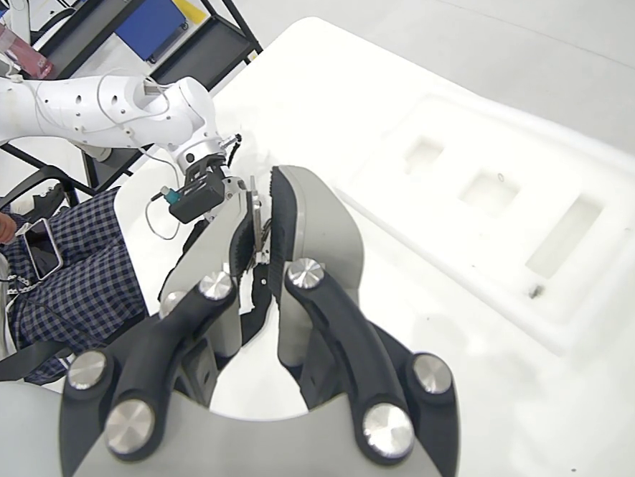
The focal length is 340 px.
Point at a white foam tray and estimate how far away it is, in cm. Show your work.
Pixel: (530, 212)
Edges: (408, 117), (625, 271)
Apparent size = √((625 - 408)² + (271 - 117)²) = 266 px
Actual size ≈ 29.1 cm
Depth = focal length × actual size / apparent size = 340 × 29.1 / 266 = 37.2 cm
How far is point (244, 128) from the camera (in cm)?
66.7
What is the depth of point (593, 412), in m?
0.28
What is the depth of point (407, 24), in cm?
136.7
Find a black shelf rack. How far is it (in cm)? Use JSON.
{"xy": [221, 43], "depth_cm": 123.3}
